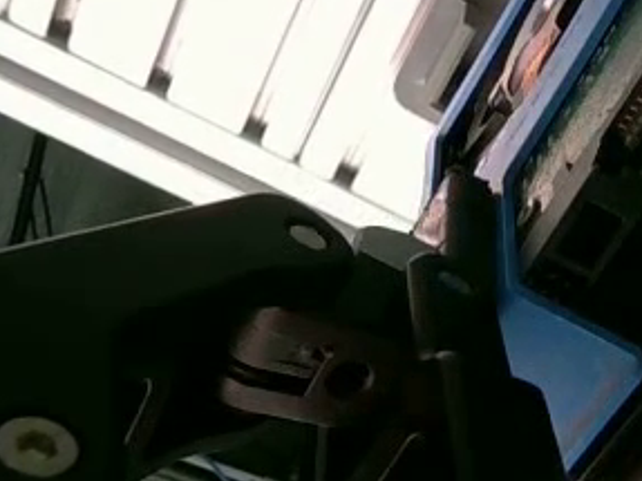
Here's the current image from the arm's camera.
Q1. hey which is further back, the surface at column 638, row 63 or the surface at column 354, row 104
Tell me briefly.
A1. Probably the surface at column 354, row 104.

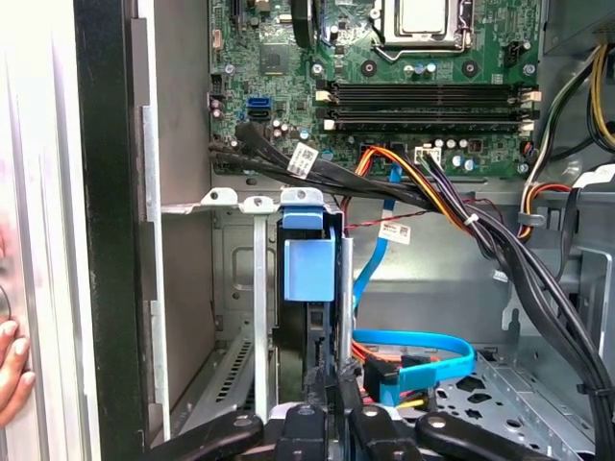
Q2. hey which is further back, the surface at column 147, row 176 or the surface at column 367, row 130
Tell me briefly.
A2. Probably the surface at column 367, row 130.

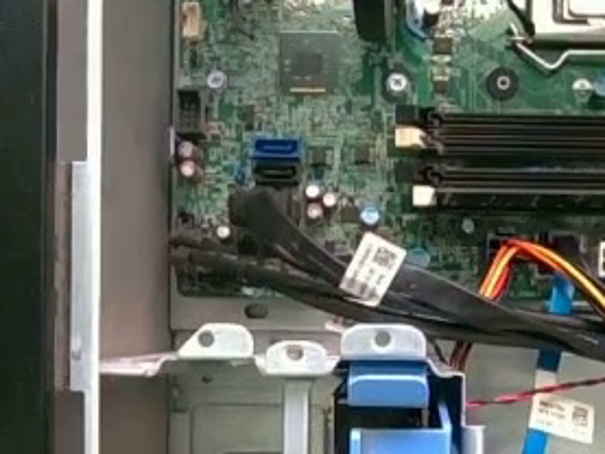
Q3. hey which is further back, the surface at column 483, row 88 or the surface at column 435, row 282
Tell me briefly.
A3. Probably the surface at column 483, row 88.

